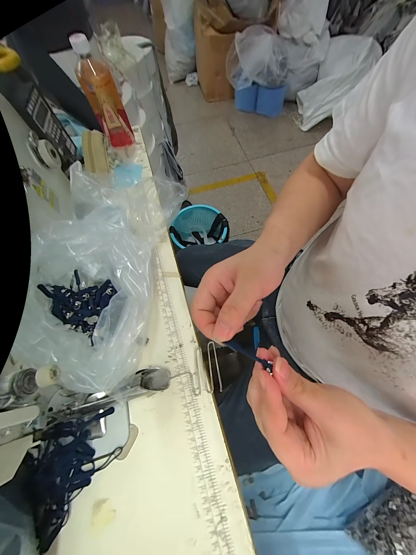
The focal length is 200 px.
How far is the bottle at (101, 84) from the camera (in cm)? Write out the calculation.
Edge pixels: (77, 33), (122, 148)
Real size ≈ 27.0 cm
Size in the image = √((122 − 77)² + (148 − 33)²) = 123 px
Distance from the camera = focal length × real size / size in the image = 200 × 27.0 / 123 = 43.9 cm
